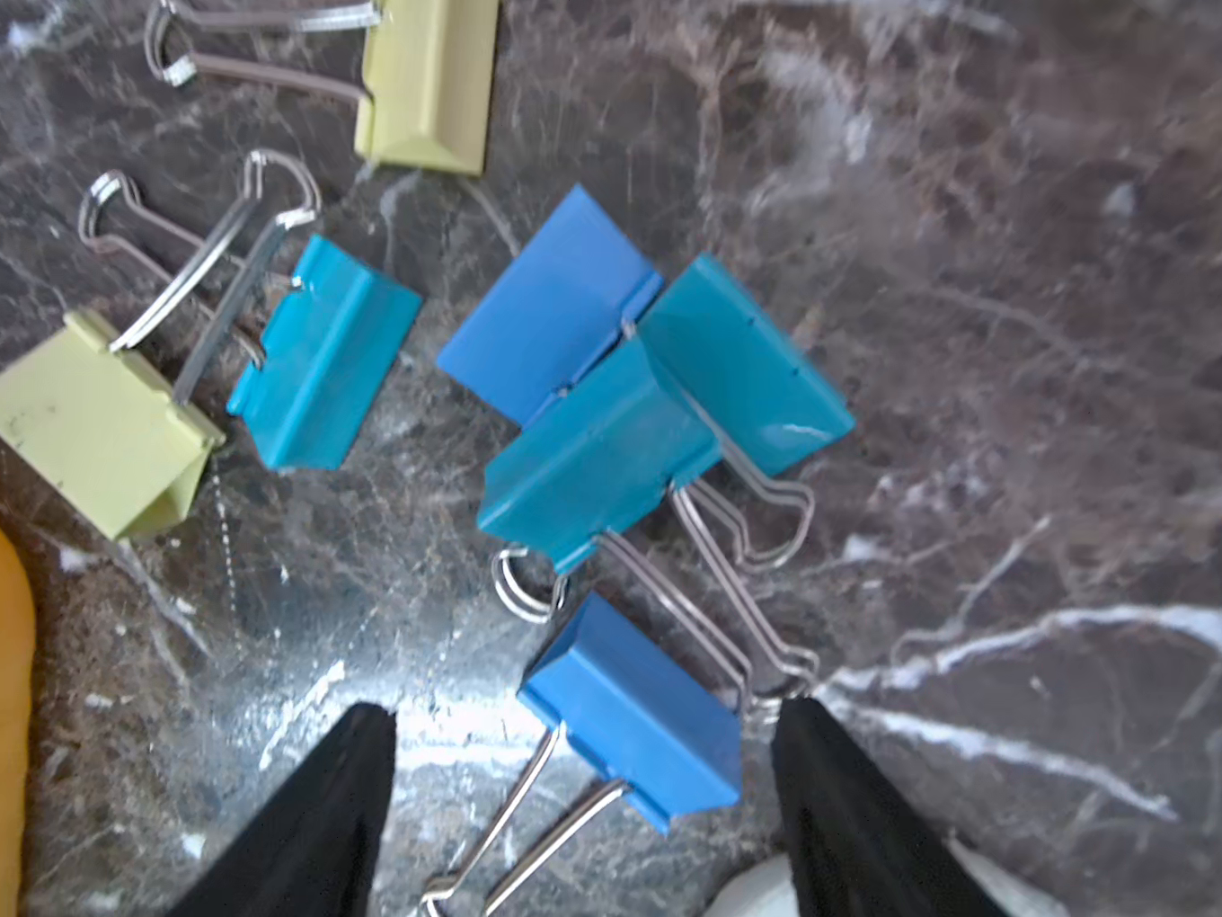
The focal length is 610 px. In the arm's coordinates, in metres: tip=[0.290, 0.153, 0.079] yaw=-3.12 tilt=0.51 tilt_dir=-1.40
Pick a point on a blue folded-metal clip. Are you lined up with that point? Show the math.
Blue folded-metal clip: at (643, 721)
Going straight down, the gripper lands at: (596, 620)
Gap right in the image ≈ 0.012 m
Gap up in the image ≈ -0.020 m
Image right, in the arm's axes = (cos(yaw), sin(yaw)) = (cos(-3.12), sin(-3.12)) = (-1.000, -0.022)
Image up, in the arm's axes = (-sin(yaw), cos(yaw)) = (0.022, -1.000)
Move = gap right * image right + gap up * image up = 0.012 * (-1.000, -0.022) + (-0.020) * (0.022, -1.000) = (-0.012, 0.020) m
Goal = tip + move = (0.290, 0.153) + (-0.012, 0.020) = (0.278, 0.173) m
Distance to move = sqrt((-0.012)^2 + 0.020^2) = 0.023 m
Lined up (within 0.02 m)? 0.023 >= 0.02, so no
